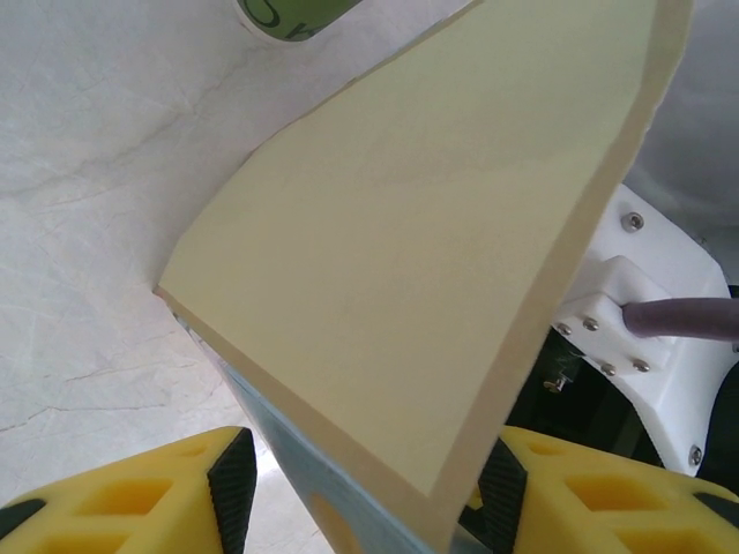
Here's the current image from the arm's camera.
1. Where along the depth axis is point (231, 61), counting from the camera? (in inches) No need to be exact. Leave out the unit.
11
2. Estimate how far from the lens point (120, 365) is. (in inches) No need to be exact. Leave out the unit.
10
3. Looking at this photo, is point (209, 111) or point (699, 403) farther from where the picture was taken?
point (209, 111)
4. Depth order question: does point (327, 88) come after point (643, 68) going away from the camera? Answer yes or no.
yes
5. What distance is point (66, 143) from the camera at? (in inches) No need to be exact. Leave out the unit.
10
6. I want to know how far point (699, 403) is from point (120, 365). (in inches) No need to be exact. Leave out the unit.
11
